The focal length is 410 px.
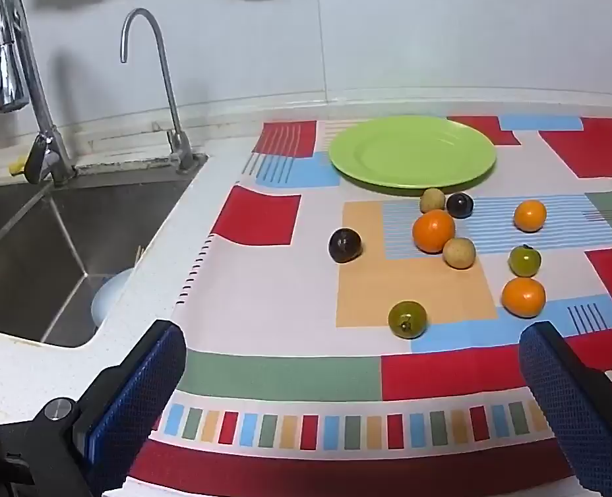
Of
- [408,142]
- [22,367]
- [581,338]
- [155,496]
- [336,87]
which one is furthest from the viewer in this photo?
[336,87]

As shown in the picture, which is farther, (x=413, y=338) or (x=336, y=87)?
(x=336, y=87)

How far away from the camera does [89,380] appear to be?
0.924ft

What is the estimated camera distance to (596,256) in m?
0.314

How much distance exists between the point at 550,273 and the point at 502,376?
12.4 cm

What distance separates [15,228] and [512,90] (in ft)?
2.788

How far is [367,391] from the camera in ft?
0.838

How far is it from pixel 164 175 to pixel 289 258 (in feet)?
1.071

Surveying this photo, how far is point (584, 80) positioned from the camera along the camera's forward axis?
512mm

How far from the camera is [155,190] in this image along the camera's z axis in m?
0.592

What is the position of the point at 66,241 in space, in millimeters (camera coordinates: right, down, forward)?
(-457, -2, 677)

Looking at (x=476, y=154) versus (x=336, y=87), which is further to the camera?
(x=336, y=87)

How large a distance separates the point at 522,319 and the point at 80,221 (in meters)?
0.696

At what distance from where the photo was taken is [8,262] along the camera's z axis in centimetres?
54.0

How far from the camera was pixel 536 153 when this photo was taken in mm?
487

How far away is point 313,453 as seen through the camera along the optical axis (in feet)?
0.737

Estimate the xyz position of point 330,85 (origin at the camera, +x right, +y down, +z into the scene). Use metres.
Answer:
(0.035, -0.252, 0.591)

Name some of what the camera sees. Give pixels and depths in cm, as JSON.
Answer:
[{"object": "steel sink", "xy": [28, 250], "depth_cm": 58.4}, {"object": "patterned cloth", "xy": [285, 378], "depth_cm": 27.2}, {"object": "green plate", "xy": [413, 154], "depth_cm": 50.7}]
